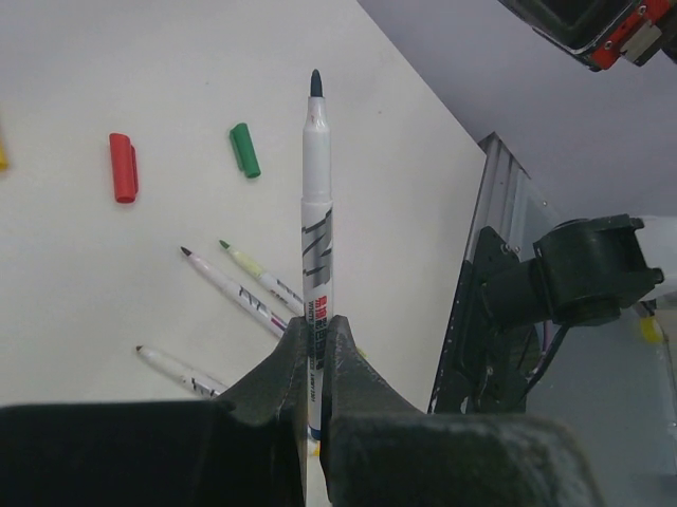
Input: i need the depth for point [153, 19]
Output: About 30.0 cm.
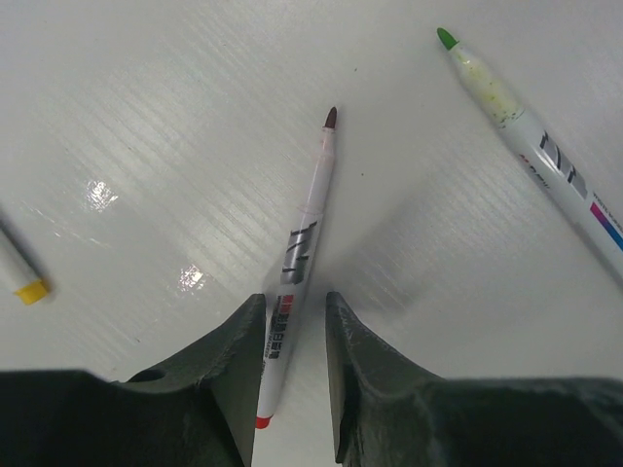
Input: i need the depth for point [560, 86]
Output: About 11.7 cm.
